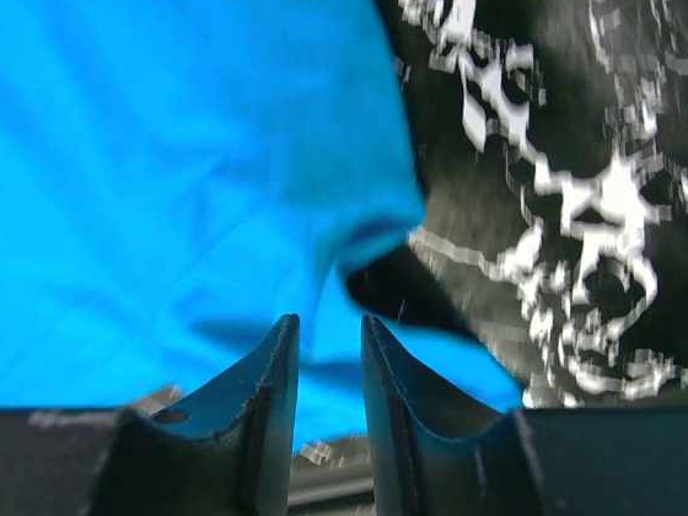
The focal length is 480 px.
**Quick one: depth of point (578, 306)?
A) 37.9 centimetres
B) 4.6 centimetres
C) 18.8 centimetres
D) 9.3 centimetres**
C

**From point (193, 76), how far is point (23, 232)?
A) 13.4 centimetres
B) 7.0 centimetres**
A

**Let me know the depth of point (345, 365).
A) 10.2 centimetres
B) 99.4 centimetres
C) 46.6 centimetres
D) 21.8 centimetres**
D

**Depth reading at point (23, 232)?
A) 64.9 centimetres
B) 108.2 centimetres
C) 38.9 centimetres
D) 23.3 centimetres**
D

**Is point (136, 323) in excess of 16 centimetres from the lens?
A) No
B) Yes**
B

